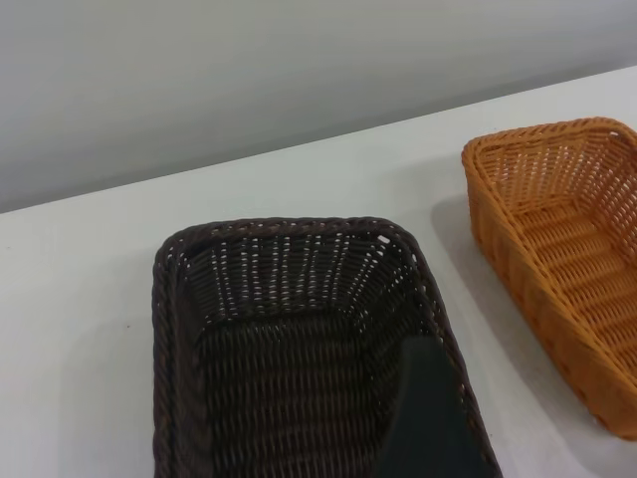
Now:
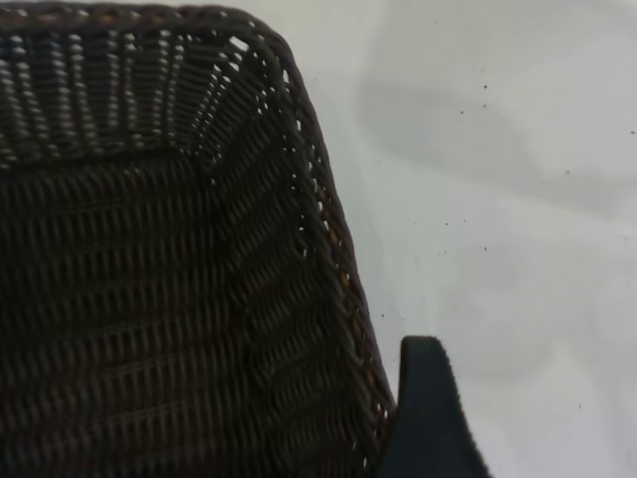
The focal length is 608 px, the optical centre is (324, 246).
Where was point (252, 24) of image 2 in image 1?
[392, 227]
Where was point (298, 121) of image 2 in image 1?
[424, 286]
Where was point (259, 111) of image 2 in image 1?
[396, 280]
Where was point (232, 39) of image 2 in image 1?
[379, 236]
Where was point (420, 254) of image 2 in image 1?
[519, 390]
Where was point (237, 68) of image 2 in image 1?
[382, 254]
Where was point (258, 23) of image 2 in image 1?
[396, 226]
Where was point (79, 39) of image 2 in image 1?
[289, 239]
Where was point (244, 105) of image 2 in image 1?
[386, 277]
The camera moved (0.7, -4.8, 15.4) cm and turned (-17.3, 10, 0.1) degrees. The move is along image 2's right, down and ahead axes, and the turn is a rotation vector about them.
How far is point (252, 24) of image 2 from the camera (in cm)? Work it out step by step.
Same point in image 1: (392, 227)
Lens distortion: small
With the camera's turn undone = (392, 227) rotated by (17.3, -10, -0.1) degrees = (285, 36)
Parallax in x = 285 - 252 = 33 px
Pixels from centre = 285 - 324 = -39 px
Depth = (focal length × move right - pixels from centre × move ahead) / parallax = (608 × 0.7 - (-39) × 15.4) / 33 = (425.6 - (-600.6)) / 33 = 1026.2 / 33 = 31.1 cm
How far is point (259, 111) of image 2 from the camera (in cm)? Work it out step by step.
Same point in image 1: (396, 280)
Lens distortion: small
With the camera's turn undone = (396, 280) rotated by (17.3, -10, -0.1) degrees = (289, 93)
Parallax in x = 289 - 259 = 30 px
Pixels from centre = 289 - 324 = -35 px
Depth = (focal length × move right - pixels from centre × move ahead) / parallax = (608 × 0.7 - (-35) × 15.4) / 30 = (425.6 - (-539)) / 30 = 964.6 / 30 = 32.2 cm
